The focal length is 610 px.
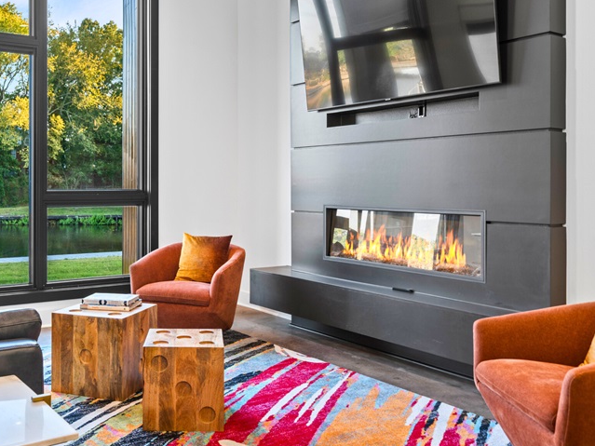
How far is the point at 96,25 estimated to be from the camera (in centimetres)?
498

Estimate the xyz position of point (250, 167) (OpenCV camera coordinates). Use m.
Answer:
(-0.45, -0.52, 5.62)

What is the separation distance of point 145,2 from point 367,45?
2328 millimetres

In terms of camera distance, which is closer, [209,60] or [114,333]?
[114,333]

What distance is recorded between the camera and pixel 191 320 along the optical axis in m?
4.04

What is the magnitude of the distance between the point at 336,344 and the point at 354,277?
471 mm

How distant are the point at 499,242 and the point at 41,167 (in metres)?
3.35

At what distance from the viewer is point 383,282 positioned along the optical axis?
4.07m

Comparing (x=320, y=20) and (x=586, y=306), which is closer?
(x=586, y=306)

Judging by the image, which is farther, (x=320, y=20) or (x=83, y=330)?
(x=320, y=20)

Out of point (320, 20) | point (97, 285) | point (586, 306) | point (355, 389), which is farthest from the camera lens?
point (97, 285)

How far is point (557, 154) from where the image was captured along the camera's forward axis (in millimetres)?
3273

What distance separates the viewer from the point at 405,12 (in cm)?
375

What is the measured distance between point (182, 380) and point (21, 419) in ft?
3.93

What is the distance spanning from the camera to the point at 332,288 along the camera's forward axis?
13.5 feet

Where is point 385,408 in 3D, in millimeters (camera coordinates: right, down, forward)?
(402, 882, 3099)

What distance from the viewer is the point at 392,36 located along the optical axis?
3842 mm

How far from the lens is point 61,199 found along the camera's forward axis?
4.79 meters

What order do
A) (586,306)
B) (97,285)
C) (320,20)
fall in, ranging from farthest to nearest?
(97,285) > (320,20) > (586,306)

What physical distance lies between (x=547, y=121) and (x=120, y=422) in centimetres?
251

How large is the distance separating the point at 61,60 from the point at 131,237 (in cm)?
163

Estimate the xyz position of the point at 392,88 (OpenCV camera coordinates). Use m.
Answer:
(0.58, -0.84, 3.91)

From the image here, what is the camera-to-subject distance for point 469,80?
11.5 feet
